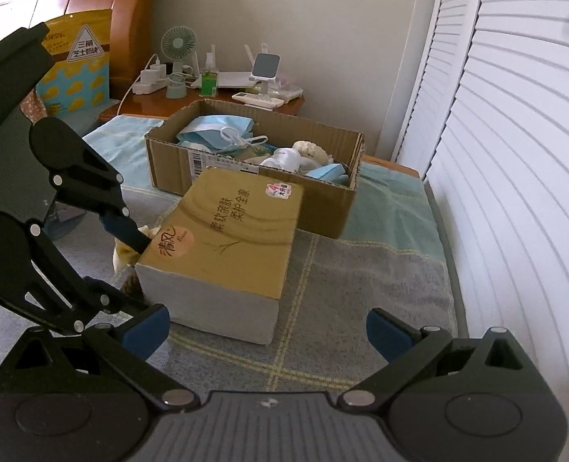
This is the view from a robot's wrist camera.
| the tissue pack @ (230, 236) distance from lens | 0.21 m. |
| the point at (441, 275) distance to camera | 0.28 m. |
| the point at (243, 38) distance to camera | 0.85 m. |
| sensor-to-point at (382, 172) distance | 0.44 m. |
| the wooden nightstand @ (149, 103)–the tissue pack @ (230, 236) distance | 0.71 m. |
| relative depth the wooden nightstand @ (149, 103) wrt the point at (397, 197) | 0.33 m. |
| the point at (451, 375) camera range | 0.06 m. |
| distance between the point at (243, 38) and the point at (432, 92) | 0.61 m. |
